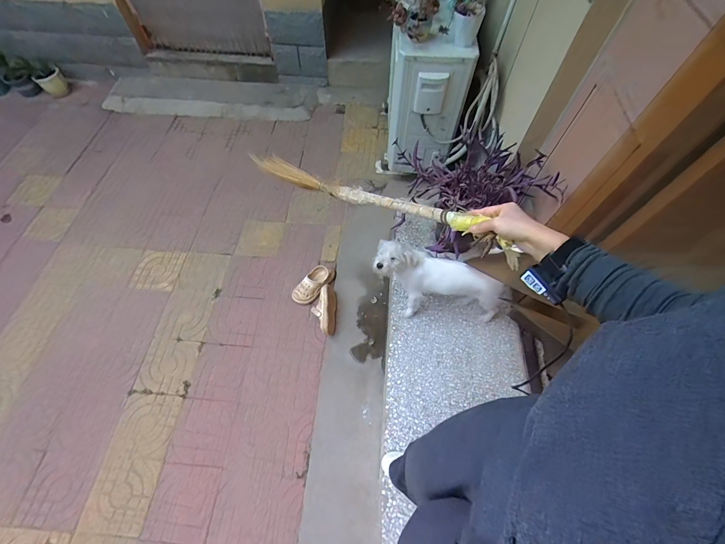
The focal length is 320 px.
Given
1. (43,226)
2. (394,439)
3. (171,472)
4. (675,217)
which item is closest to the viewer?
(675,217)

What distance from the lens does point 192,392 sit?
145.3 cm

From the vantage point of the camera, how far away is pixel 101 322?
5.283 ft

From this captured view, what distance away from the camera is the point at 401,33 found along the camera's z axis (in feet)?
4.368

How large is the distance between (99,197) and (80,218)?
0.169m

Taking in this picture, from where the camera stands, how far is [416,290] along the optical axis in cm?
127.0

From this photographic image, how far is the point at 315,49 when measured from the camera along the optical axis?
2.191 meters

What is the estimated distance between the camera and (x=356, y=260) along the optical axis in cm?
162.5

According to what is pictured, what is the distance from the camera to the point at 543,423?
26.9 cm

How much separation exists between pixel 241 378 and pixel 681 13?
1776 mm

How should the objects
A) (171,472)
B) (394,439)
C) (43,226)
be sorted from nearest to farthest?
(394,439), (171,472), (43,226)

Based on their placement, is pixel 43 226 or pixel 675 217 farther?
pixel 43 226

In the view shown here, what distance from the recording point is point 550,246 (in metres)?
0.457

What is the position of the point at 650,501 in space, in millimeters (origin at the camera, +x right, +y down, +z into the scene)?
(167, 133, 188)

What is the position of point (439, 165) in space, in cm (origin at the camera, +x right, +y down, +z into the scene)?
(32.2, -44.5, 134.9)

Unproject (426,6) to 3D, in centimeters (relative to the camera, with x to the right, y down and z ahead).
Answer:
(25.9, -106.8, 130.5)

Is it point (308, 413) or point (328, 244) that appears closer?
point (308, 413)

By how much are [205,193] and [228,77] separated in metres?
1.068

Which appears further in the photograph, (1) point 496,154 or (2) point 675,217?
(1) point 496,154

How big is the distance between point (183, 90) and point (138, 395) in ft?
6.902

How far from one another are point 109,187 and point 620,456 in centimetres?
260.9

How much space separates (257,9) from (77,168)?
1.527 meters

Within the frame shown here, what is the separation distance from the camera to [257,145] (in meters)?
2.220
